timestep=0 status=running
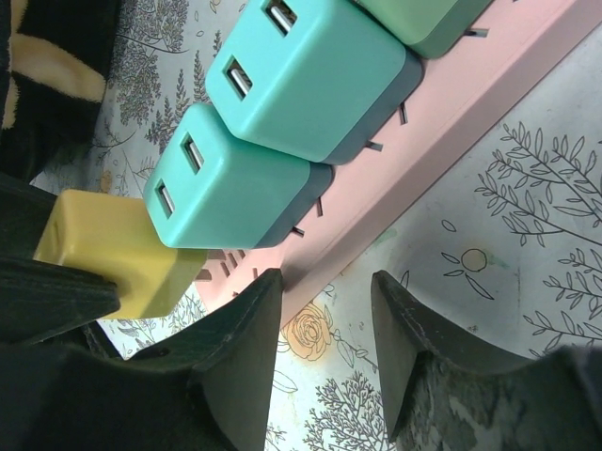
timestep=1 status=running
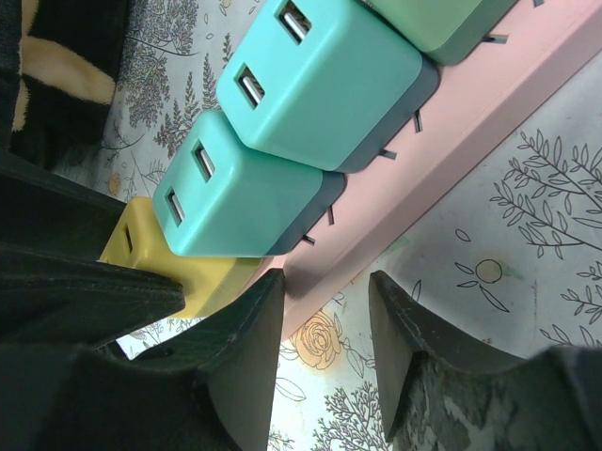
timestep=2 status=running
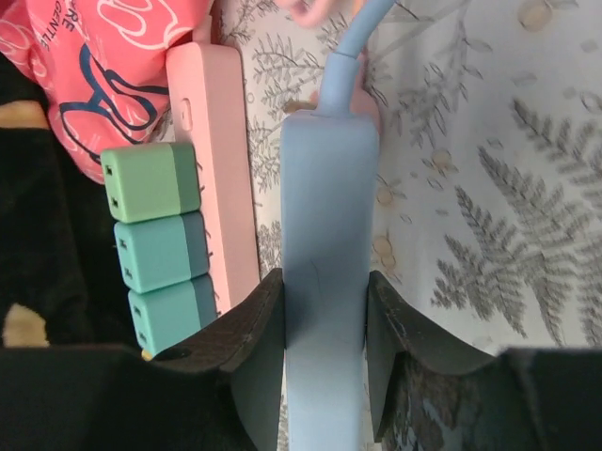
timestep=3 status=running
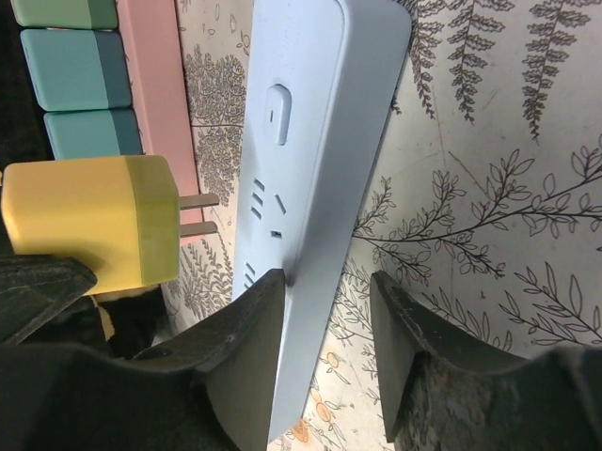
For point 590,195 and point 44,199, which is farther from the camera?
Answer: point 44,199
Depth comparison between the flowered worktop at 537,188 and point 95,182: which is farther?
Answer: point 95,182
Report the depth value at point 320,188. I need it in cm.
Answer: 12.6
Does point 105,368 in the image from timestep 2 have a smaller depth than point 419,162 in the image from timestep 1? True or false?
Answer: true
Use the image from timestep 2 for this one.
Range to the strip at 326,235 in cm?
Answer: 12.0
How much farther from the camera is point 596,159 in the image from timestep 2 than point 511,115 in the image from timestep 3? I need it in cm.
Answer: 2.2
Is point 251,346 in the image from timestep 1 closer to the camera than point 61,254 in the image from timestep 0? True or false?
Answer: true
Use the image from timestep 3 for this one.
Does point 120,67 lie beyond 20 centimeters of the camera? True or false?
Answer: true
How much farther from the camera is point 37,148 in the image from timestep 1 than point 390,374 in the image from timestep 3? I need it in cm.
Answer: 21.8
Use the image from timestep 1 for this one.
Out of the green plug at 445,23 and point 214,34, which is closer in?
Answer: green plug at 445,23
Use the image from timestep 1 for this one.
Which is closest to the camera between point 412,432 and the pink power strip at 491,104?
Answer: point 412,432
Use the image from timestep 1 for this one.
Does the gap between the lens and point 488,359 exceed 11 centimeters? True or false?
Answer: false
